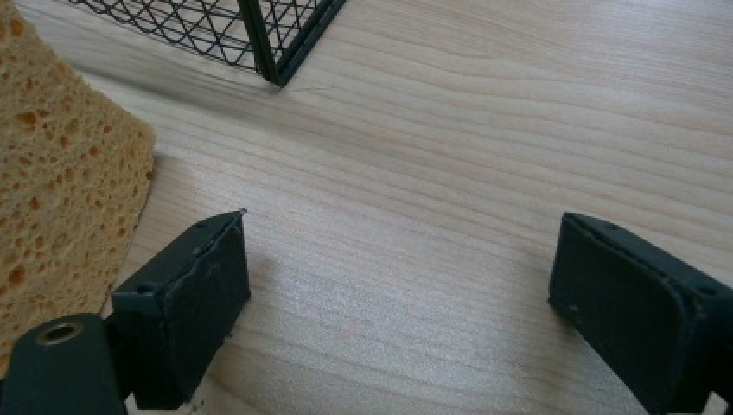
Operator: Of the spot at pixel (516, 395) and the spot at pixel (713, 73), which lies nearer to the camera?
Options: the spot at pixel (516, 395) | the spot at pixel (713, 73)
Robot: the spot at pixel (516, 395)
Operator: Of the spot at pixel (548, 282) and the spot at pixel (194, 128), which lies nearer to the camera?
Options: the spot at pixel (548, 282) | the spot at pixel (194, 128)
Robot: the spot at pixel (548, 282)
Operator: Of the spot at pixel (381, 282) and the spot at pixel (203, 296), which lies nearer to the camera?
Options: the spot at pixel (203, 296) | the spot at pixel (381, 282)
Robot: the spot at pixel (203, 296)
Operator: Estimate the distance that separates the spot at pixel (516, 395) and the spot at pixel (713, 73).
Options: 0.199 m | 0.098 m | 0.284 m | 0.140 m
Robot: 0.140 m
